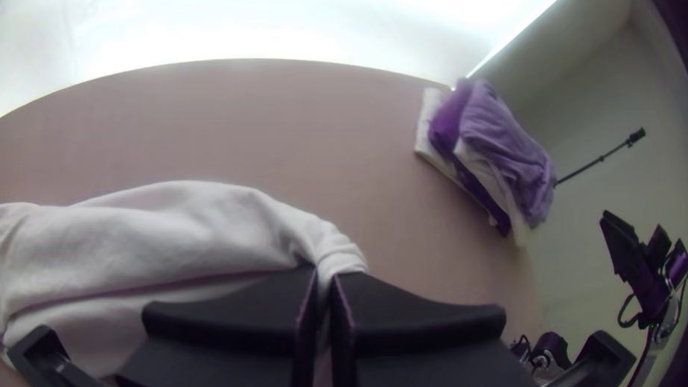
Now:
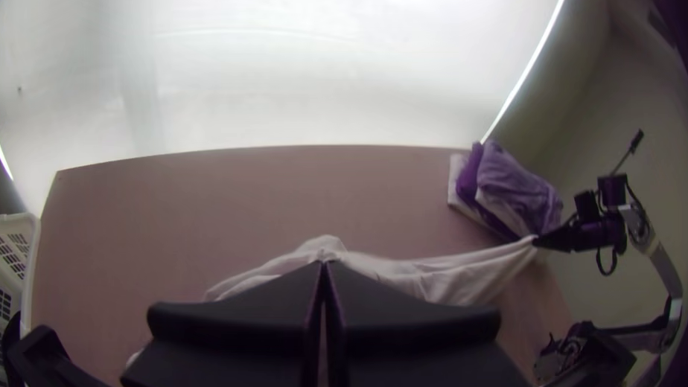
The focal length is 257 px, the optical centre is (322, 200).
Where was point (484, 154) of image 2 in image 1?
[472, 96]
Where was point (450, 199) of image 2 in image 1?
[418, 146]
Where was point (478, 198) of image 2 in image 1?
[458, 152]
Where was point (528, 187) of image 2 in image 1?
[524, 152]
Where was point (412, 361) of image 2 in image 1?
on the gripper
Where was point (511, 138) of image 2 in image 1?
[496, 84]
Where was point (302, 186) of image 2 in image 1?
[202, 118]
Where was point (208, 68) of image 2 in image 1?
out of view
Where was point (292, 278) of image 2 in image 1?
on the gripper
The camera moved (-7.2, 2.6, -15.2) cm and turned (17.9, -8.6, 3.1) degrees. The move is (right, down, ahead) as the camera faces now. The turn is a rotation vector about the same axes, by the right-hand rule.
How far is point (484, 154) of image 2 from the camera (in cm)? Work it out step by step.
Same point in image 1: (472, 96)
Lens distortion: too large to triangulate
Depth ≈ 52.2 cm
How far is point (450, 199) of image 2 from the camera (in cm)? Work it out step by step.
Same point in image 1: (418, 146)
Lens distortion: too large to triangulate
Depth ≈ 55.7 cm
